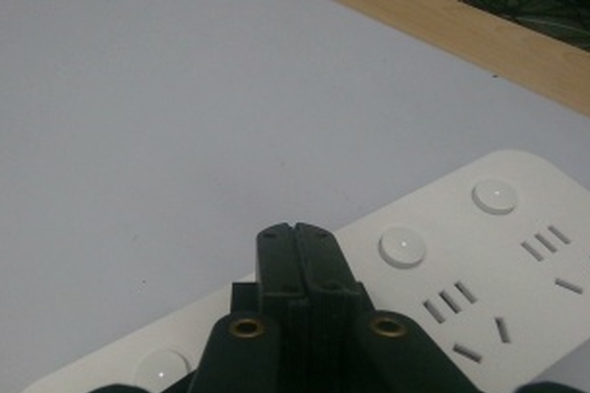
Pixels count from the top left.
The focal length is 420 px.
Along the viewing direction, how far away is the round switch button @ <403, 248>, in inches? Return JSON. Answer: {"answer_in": 5.4}
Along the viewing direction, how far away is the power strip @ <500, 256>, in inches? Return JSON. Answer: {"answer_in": 5.4}
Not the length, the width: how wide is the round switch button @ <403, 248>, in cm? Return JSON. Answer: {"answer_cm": 1.4}
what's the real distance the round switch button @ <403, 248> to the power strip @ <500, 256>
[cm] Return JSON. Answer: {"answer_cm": 3.2}
